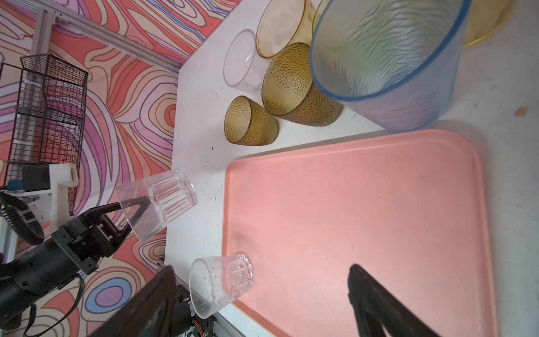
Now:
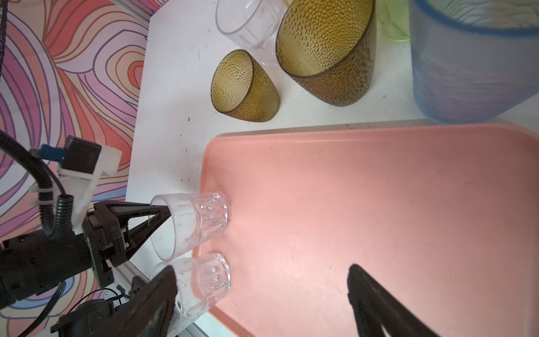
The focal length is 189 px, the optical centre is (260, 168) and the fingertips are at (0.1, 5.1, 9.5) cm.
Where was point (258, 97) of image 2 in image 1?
[257, 128]
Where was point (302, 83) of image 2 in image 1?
[284, 118]
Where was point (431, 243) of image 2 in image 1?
[399, 229]
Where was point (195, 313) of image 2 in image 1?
[224, 301]
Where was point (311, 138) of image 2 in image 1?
[303, 153]
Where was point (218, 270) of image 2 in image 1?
[242, 267]
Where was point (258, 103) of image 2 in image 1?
[259, 132]
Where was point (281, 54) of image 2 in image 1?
[266, 100]
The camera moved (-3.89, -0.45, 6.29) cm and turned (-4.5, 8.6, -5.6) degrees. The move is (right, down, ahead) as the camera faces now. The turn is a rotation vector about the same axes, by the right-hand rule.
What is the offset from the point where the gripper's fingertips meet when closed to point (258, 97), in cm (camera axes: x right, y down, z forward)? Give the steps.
Match in image 1: (257, 128)
Lens distortion: small
Corrected for the turn = (257, 128) rotated by (4.5, -8.6, 5.6) degrees = (233, 110)
Shift in x = 233 - 258 = -25 px
Pixels from centre = 233 - 260 = -27 px
Depth = (focal length · move right - pixels from centre · move ahead) / shift = (189 · (-3.89) - (-27) · 6.29) / (-25) = (-735.21 - (-169.83)) / (-25) = -565.38 / (-25) = 22.6 cm
Right of the camera ≈ -0.3 cm
Down from the camera ≈ -7.9 cm
From the fingertips = (right, down, depth) - fingertips = (-0.3, -7.9, 22.6) - (0.1, 5.1, 9.5) = (-0.4, -13.0, 13.1) cm
Between the fingers? no
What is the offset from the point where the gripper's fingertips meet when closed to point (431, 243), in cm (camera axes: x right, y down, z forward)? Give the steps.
Match in image 1: (399, 229)
Lens distortion: small
Corrected for the turn = (399, 229) rotated by (4.5, -8.6, 5.6) degrees = (352, 219)
Shift in x = 352 - 431 = -79 px
Pixels from centre = 352 - 260 = 92 px
Depth = (focal length · move right - pixels from centre · move ahead) / shift = (189 · (-3.89) - 92 · 6.29) / (-79) = (-735.21 - 578.68) / (-79) = -1313.89 / (-79) = 16.6 cm
Right of the camera ≈ 15.1 cm
Down from the camera ≈ 6.2 cm
From the fingertips = (right, down, depth) - fingertips = (15.1, 6.2, 16.6) - (0.1, 5.1, 9.5) = (15.0, 1.1, 7.1) cm
Between the fingers? no
